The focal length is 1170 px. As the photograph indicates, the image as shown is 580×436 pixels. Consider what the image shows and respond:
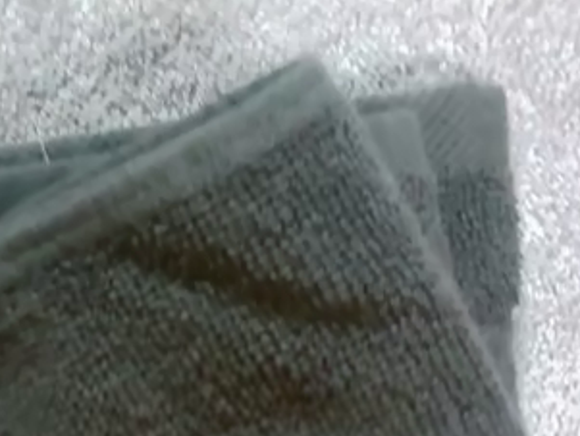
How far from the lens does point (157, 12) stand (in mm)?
254

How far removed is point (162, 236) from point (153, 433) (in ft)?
0.114

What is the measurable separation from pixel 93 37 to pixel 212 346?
3.39 inches

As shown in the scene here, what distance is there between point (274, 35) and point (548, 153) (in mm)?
64

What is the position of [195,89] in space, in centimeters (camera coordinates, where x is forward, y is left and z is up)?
(25.5, 2.0, 2.7)

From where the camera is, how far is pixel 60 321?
199 mm

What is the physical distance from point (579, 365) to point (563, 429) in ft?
0.047

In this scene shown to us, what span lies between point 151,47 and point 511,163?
0.265 feet

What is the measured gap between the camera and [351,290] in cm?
20.1

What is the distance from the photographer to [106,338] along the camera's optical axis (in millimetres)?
198

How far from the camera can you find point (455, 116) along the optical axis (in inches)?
9.42

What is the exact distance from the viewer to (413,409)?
0.202m

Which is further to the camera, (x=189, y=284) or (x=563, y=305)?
(x=563, y=305)

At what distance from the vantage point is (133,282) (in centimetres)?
19.7

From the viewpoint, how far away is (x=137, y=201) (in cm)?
19.5

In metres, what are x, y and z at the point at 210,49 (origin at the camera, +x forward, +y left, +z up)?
(0.255, 0.017, 0.036)

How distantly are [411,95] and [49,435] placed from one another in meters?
0.098

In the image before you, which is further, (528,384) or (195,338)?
(528,384)

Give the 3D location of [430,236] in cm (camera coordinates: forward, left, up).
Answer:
(21.0, -2.5, -0.3)

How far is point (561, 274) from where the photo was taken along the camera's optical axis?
260 millimetres
